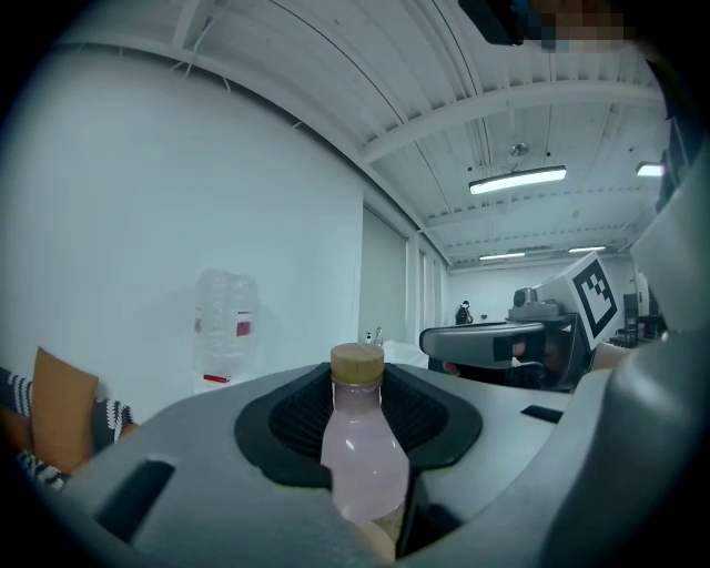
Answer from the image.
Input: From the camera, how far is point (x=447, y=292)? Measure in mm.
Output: 4841mm.
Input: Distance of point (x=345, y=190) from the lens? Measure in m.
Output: 1.601m.
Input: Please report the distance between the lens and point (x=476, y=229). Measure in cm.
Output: 315.5cm.
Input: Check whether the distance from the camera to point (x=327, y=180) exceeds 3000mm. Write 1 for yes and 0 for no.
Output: 0
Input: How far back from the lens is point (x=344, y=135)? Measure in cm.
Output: 140.0cm.
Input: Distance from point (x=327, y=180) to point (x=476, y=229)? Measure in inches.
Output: 135.0in.
